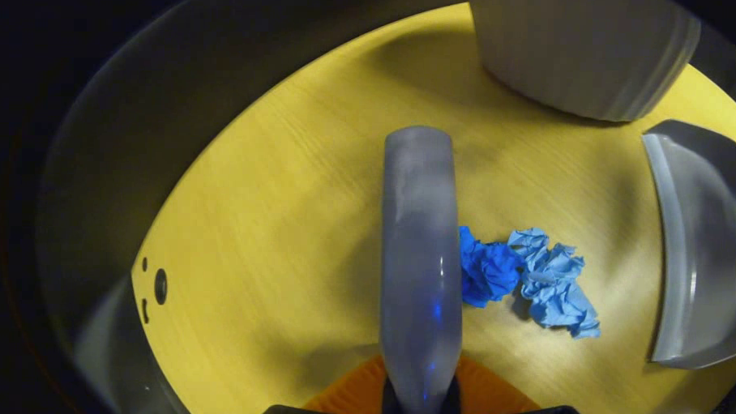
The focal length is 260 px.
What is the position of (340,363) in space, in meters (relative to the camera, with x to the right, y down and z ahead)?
(-0.023, 0.111, 0.138)

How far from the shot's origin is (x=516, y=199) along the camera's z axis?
136 mm

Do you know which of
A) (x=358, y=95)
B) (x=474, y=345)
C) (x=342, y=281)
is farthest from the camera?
(x=358, y=95)

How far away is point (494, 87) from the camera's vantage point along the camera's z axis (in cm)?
17.1

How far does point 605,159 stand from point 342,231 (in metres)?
0.194

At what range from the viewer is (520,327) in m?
0.109

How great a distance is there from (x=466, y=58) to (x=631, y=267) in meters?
0.237

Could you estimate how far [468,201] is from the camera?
5.75 inches

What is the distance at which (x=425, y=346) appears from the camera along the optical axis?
0.291 feet

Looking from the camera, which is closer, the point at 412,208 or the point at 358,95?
the point at 412,208

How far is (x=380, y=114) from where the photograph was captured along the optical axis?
0.632 ft

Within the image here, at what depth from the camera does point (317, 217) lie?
0.582 ft

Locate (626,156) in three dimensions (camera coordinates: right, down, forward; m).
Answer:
(0.184, -0.053, 0.116)

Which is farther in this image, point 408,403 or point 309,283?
point 309,283

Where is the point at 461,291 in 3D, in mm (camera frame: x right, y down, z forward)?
(40, 42, 102)

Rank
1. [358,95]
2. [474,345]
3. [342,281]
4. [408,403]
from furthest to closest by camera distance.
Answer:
1. [358,95]
2. [342,281]
3. [474,345]
4. [408,403]

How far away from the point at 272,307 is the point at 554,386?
7.76 inches

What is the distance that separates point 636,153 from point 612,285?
0.122 meters

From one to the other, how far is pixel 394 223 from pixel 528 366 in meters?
0.121

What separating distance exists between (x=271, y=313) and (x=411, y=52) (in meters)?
0.289

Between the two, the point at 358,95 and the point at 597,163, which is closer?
the point at 597,163

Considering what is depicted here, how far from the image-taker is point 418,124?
0.177m

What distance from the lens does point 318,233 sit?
0.566ft
